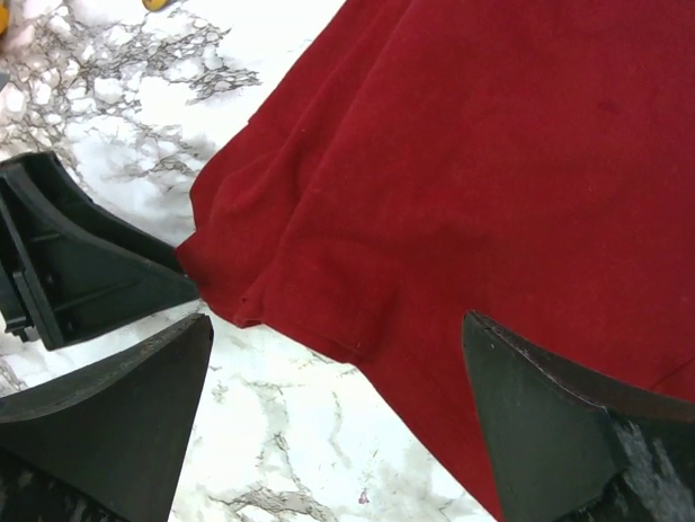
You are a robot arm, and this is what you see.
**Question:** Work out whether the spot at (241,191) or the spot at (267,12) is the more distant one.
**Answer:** The spot at (267,12).

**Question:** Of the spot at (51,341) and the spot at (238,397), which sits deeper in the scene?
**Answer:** The spot at (238,397).

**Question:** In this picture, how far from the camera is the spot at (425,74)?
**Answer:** 225mm.

